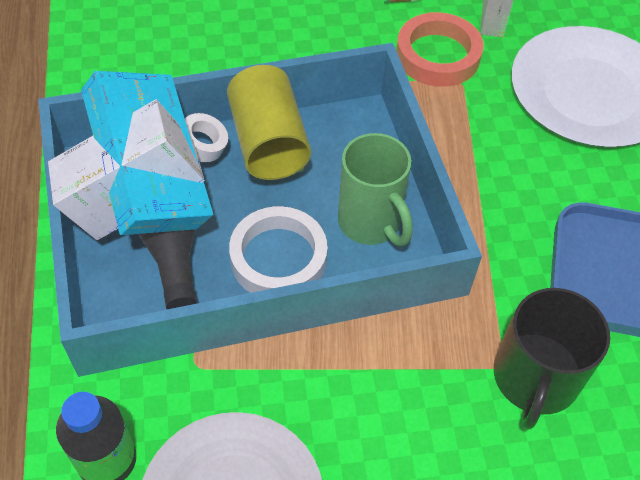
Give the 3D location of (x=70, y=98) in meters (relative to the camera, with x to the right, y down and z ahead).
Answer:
(-0.270, -0.153, 0.929)

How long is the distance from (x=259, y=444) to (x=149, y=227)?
229 mm

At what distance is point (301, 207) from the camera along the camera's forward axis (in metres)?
0.944

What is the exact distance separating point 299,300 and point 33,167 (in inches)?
60.00

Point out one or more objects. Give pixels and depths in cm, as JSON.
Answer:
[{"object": "bottle", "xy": [95, 438], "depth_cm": 69.9}]

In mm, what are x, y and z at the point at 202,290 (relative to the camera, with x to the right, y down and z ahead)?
(-121, 52, 883)

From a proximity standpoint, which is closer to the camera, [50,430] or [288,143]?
[50,430]

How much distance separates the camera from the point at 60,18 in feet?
3.627

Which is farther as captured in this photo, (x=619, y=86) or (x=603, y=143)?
(x=619, y=86)

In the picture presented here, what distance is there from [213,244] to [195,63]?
0.899ft

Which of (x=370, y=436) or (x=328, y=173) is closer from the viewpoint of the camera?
(x=370, y=436)

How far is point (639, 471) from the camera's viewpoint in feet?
2.596

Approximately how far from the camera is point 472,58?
105.0 cm

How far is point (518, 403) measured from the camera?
0.817 metres

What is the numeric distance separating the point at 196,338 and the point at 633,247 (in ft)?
1.561

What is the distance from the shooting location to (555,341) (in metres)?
0.859

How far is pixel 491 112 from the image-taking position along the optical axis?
103.4 cm

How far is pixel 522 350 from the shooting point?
0.755m
